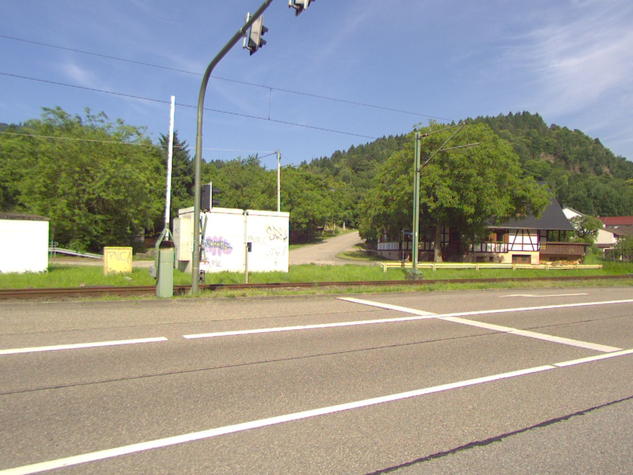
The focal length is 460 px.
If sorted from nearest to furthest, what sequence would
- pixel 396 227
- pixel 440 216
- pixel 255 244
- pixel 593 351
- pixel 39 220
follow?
1. pixel 593 351
2. pixel 39 220
3. pixel 255 244
4. pixel 440 216
5. pixel 396 227

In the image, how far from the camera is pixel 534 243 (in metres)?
50.5

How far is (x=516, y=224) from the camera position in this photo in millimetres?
49314

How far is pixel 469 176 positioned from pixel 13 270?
99.7ft

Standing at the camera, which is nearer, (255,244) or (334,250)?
(255,244)

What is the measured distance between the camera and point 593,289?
57.9 feet

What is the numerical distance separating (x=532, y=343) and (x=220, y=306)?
20.1ft

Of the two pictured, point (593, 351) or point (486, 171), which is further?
point (486, 171)

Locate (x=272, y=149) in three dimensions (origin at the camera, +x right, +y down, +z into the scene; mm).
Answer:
(-3043, -5682, 31120)

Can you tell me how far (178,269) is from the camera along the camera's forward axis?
779 inches

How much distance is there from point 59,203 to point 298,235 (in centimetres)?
4737

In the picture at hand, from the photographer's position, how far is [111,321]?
7672 millimetres

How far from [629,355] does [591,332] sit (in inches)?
66.3

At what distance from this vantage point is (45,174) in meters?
36.8

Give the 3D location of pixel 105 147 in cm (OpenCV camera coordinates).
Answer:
(-1828, -749, 3921)

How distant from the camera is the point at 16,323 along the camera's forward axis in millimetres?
7296

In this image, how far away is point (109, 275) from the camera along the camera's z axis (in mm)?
16990

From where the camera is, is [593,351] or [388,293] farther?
[388,293]

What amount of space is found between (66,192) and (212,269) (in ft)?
68.8

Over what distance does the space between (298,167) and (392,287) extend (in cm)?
6597

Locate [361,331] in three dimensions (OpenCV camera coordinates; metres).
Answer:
(0.76, 1.52, 7.82)

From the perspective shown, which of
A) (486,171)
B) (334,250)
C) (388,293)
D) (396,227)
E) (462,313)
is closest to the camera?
(462,313)

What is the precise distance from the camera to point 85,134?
3629cm
